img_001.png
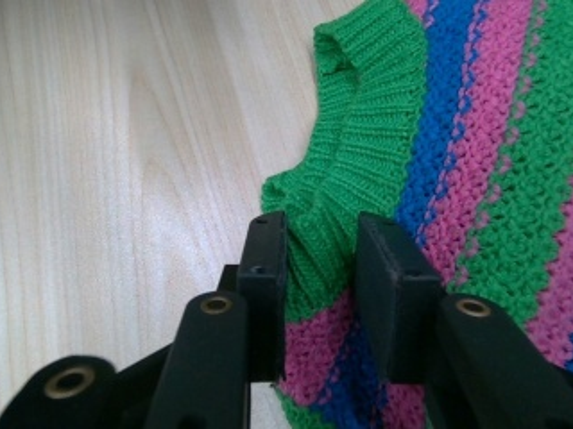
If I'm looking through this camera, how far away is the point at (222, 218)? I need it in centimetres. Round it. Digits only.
13

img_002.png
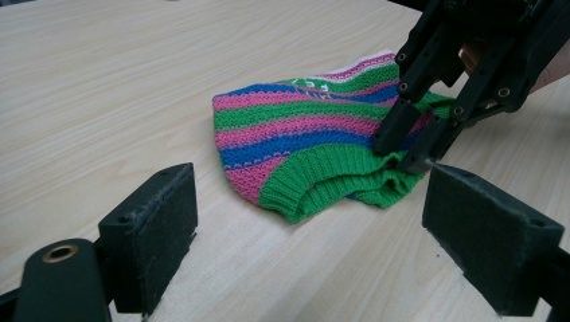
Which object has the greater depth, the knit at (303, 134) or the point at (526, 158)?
point at (526, 158)

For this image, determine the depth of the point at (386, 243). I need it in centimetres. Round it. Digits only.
17

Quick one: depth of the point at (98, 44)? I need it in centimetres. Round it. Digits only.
31

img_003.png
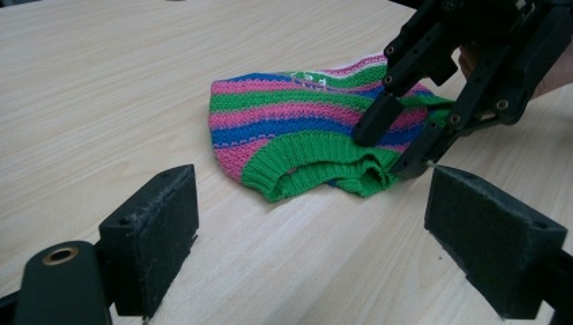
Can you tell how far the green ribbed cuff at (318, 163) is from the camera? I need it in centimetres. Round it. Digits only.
20

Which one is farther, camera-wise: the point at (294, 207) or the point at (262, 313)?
point at (294, 207)

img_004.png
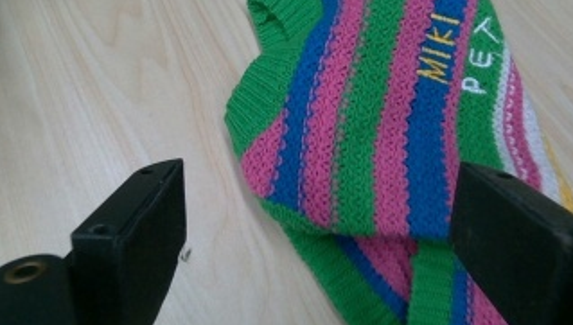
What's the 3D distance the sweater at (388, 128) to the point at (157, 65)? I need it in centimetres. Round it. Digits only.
13

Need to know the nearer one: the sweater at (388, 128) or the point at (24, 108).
sweater at (388, 128)

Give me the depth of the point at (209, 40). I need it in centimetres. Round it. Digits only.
21

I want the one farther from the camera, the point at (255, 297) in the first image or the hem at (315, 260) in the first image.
hem at (315, 260) in the first image

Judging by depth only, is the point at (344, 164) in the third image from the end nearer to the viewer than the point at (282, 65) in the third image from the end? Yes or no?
yes

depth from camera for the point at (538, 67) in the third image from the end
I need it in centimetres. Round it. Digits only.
14

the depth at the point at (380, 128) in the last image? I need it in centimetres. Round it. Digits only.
16

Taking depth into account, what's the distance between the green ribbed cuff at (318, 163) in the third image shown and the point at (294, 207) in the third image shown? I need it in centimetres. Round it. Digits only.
3

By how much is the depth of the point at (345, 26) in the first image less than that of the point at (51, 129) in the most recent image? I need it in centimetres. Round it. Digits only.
9

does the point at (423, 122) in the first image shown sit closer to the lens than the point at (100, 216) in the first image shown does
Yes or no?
yes

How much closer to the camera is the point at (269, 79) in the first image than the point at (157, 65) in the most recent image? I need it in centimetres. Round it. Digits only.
6

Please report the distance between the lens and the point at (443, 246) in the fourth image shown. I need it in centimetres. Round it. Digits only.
16

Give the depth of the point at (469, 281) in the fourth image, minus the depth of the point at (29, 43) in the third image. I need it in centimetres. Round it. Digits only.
-14

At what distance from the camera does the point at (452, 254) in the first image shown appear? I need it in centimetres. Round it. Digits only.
9

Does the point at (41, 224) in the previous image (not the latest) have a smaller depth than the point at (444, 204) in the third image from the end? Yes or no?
no

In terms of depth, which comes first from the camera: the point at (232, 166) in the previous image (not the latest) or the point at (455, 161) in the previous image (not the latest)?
point at (232, 166) in the previous image (not the latest)

